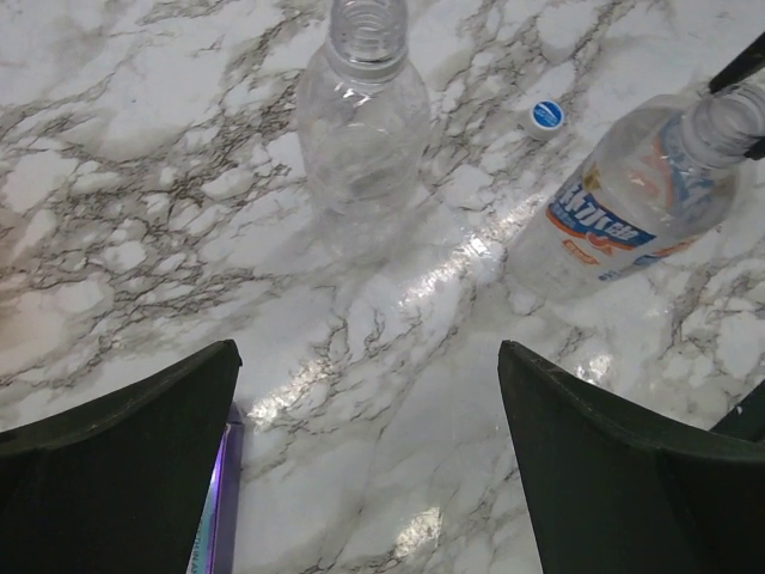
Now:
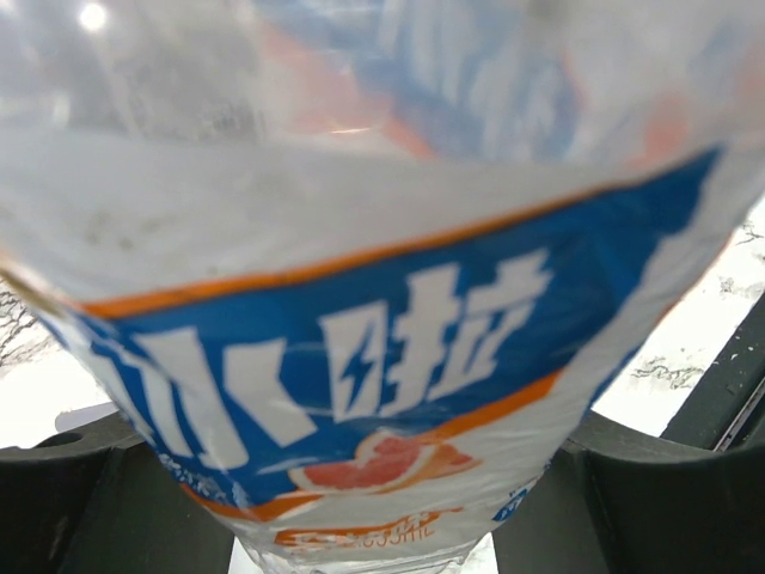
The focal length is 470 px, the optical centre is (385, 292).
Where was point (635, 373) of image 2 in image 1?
hidden
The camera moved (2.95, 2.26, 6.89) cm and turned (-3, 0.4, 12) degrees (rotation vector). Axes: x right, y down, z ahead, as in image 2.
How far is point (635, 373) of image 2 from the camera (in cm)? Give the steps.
In image 1: hidden, so can't triangulate
Estimated depth ≈ 27.0 cm
